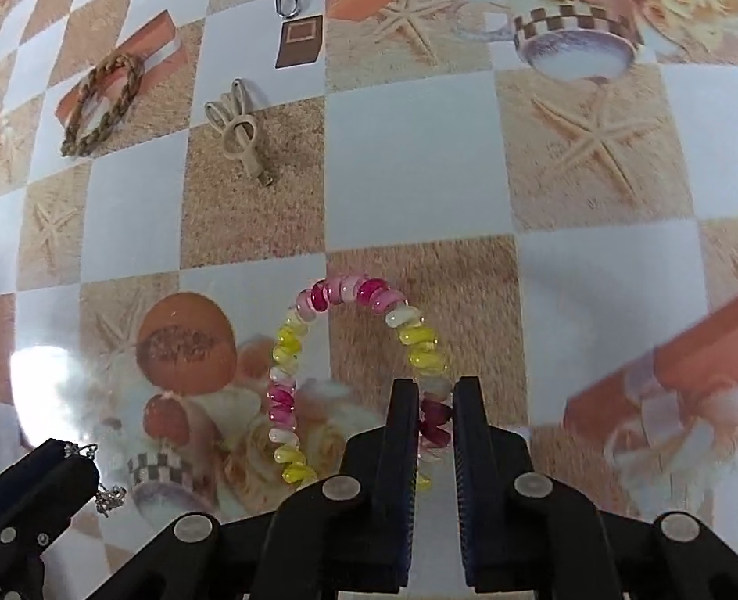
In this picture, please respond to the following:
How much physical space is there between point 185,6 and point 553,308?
233mm

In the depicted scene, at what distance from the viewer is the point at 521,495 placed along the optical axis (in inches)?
2.73

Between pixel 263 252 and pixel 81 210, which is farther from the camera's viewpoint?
pixel 81 210

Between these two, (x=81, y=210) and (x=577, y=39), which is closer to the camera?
(x=577, y=39)

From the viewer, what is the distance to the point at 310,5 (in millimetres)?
187

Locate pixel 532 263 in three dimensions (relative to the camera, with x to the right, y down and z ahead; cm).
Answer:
(5.4, -1.2, 15.3)

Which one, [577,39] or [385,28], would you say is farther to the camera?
[385,28]

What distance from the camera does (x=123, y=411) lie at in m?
0.194

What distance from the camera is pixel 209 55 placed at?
19.9 centimetres

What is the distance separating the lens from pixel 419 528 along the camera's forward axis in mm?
156

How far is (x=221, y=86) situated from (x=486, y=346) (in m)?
0.158

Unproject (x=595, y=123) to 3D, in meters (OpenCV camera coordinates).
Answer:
(0.080, -0.063, 0.150)

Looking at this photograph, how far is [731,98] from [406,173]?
13.3 cm

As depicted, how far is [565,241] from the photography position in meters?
0.150

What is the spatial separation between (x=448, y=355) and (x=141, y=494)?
0.151 meters

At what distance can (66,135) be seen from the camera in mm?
217

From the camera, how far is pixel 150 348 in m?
0.192

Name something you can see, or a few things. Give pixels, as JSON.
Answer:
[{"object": "bead bracelet", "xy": [359, 292]}]
